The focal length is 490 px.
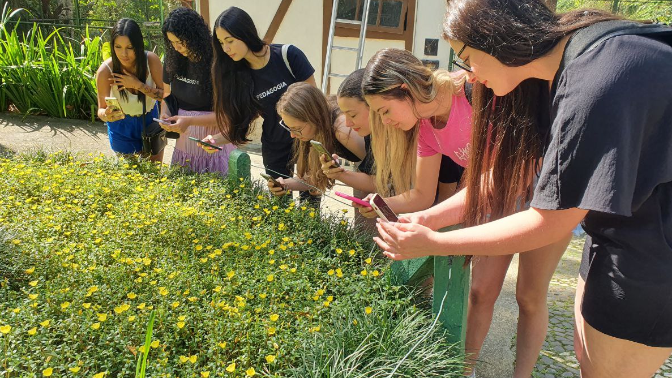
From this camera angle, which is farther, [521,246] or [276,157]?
[276,157]

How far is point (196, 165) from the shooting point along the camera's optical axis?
3539 millimetres

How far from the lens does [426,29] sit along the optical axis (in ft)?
19.9

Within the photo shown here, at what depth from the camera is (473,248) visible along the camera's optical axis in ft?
4.05

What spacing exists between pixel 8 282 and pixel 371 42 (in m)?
5.18

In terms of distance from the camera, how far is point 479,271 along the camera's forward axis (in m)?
1.98

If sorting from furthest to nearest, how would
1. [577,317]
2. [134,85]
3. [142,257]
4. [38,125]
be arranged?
[38,125] → [134,85] → [142,257] → [577,317]

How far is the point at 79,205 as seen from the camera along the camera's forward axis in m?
2.75

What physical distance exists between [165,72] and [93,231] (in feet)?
4.77

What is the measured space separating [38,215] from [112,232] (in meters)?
0.53

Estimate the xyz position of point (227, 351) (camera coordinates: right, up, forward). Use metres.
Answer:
(-0.37, -0.55, 1.66)

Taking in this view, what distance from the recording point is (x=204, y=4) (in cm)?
664

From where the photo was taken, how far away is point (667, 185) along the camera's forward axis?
3.45 feet

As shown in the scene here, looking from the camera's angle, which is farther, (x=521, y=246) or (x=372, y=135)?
(x=372, y=135)

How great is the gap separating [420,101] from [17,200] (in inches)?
95.6

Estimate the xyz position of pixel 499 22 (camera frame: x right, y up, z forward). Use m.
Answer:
(0.38, 0.38, 1.13)

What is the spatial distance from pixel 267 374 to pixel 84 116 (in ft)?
19.4

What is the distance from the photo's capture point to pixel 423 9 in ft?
19.7

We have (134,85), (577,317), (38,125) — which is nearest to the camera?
(577,317)

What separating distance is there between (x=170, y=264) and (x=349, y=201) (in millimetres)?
2415

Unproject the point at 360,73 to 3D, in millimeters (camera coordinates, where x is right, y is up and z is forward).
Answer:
(124, 586, 2489)

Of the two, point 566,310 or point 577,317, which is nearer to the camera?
point 577,317

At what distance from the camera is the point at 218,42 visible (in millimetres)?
3016
